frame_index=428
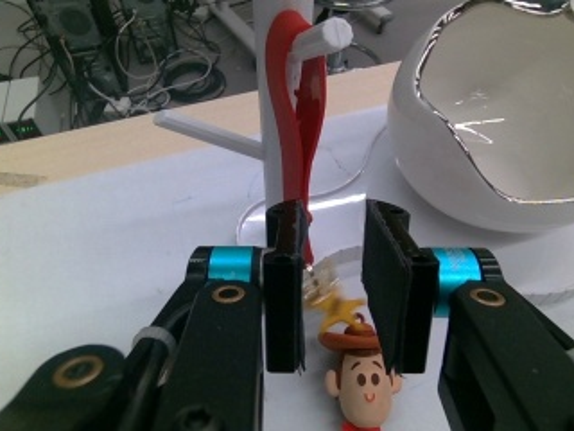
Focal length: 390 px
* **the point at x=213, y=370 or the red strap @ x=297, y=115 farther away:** The red strap @ x=297, y=115.
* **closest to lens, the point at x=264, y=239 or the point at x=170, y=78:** The point at x=264, y=239.
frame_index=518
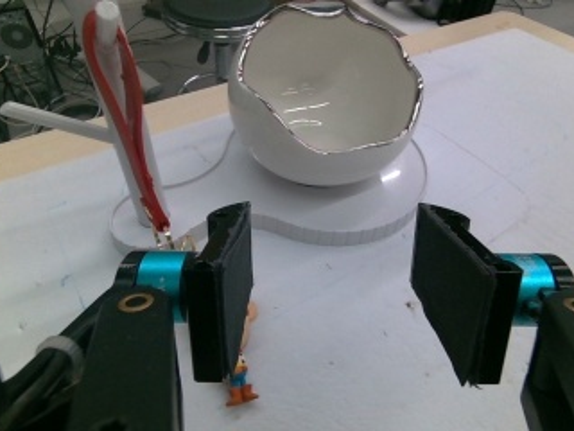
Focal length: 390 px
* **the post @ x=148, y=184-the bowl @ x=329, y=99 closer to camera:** The post.
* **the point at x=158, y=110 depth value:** 40.6 cm.
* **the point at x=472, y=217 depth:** 30.2 cm.
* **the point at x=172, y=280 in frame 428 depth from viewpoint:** 23.3 cm.
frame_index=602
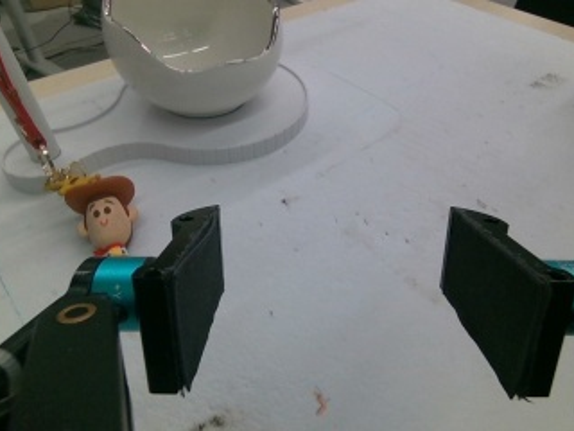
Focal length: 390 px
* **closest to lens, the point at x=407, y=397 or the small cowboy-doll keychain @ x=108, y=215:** The point at x=407, y=397.
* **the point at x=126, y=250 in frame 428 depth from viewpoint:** 24.6 cm.
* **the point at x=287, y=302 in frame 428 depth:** 8.0 cm.
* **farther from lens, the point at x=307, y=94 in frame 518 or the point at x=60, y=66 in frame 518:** The point at x=60, y=66 in frame 518.
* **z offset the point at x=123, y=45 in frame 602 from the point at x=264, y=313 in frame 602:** 5.1 cm.
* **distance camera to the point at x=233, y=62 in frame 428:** 165.5 cm.
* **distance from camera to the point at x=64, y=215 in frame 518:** 28.2 cm.
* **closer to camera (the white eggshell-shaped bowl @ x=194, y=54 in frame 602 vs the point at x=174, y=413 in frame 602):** The point at x=174, y=413 in frame 602.
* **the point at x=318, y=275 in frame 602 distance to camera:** 23.7 cm.
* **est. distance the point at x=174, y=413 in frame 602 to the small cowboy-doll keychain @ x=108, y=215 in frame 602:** 12.0 cm.
